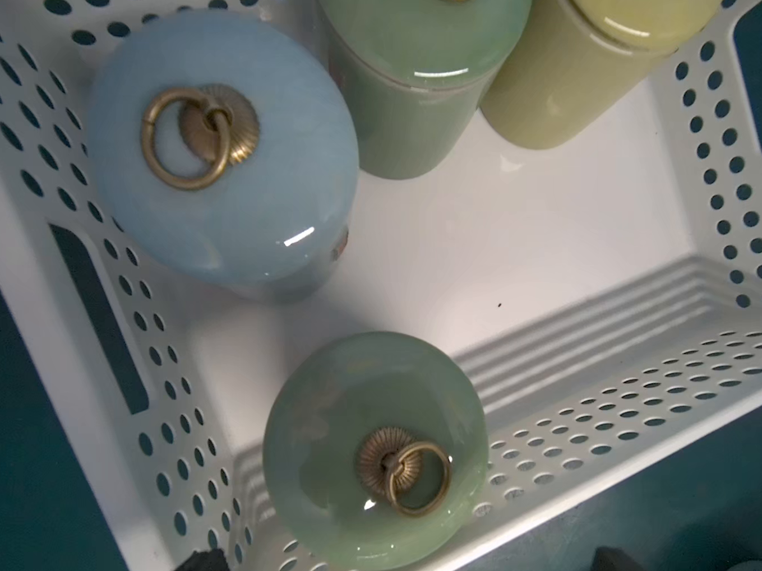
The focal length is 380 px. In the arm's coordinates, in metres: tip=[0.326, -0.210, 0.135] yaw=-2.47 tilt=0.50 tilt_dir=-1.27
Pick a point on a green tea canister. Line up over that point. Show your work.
Green tea canister: at (375, 453)
Spot straight below the gripper: (397, 511)
Offset right in the image ~ -0.006 m
Offset up in the image ~ 0.018 m
Image right, in the arm's axes = (cos(yaw), sin(yaw)) = (cos(-2.47), sin(-2.47)) = (-0.783, -0.622)
Image up, in the arm's axes = (-sin(yaw), cos(yaw)) = (0.622, -0.783)
Move = offset right * image right + offset up * image up = -0.006 * (-0.783, -0.622) + 0.018 * (0.622, -0.783) = (0.016, -0.010) m
Goal = tip + move = (0.326, -0.210) + (0.016, -0.010) = (0.342, -0.220) m
Distance to move = sqrt(0.016**2 + (-0.010)**2) = 0.019 m
Lined up before moving (within 0.02 m)? 0.019 < 0.02, so yes
